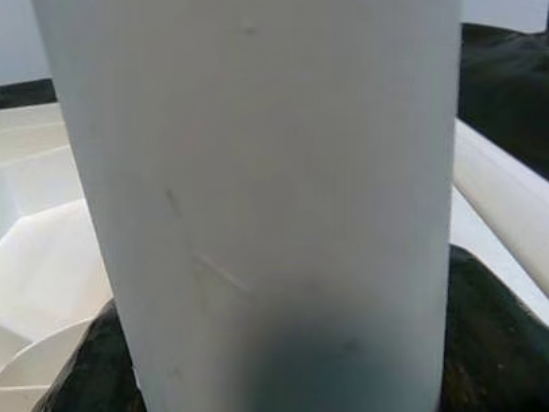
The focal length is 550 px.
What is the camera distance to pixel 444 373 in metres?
0.06

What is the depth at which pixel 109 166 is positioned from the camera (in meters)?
0.05

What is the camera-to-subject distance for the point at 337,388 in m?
0.06

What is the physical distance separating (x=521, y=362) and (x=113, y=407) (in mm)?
44

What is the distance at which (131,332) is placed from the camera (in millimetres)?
59

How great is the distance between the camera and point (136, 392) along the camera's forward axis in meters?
0.06

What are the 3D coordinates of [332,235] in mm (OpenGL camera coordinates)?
(5, -3, -52)

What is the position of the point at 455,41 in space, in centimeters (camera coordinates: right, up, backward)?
(1.8, 1.6, -5.6)

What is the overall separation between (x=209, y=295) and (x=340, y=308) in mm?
13

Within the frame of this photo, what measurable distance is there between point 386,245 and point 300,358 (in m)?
0.01

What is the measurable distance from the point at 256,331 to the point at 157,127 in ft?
0.07

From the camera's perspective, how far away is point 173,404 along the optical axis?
58 mm

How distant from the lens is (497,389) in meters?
0.06

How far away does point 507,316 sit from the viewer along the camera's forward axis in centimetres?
6.5

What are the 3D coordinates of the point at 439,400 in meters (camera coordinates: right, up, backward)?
(0.019, -0.022, -0.064)

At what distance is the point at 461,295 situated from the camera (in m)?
0.07
